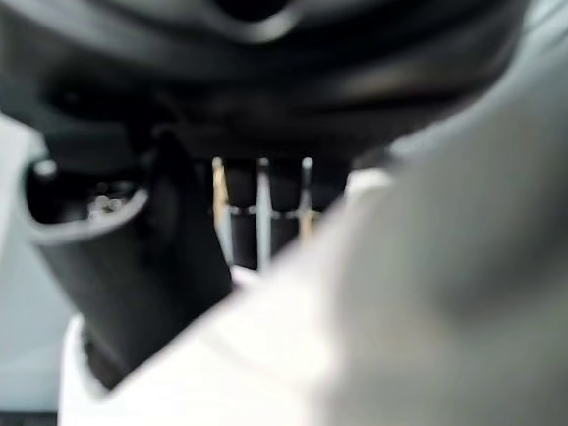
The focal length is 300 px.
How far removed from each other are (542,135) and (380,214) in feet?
0.242

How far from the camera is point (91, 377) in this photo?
7.6cm

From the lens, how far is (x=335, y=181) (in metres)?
0.108

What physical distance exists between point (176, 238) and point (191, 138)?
23 millimetres

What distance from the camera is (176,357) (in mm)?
67

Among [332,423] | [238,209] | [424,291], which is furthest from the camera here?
[238,209]

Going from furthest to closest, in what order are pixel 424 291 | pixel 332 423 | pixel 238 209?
pixel 238 209 → pixel 424 291 → pixel 332 423

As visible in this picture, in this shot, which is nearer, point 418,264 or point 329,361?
point 329,361

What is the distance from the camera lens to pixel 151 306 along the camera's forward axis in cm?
6.7

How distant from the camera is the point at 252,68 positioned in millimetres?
51

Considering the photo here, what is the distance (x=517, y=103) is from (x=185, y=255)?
131 mm

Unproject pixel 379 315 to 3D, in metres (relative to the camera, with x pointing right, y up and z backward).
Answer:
(0.026, -0.028, -0.080)

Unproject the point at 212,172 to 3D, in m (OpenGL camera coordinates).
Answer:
(-0.023, 0.013, -0.095)

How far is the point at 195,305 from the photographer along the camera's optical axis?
0.242 ft

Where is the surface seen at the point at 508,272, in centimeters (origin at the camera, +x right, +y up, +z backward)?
(6.2, -1.6, -8.1)

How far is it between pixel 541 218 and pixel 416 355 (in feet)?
0.179

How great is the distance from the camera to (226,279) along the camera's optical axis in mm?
83

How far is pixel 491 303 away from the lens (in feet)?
0.258

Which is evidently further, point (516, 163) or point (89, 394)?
point (516, 163)

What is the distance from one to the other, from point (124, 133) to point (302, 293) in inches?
2.33

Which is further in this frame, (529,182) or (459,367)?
(529,182)

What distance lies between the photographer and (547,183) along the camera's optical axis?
92mm

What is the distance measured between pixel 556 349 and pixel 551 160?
68mm
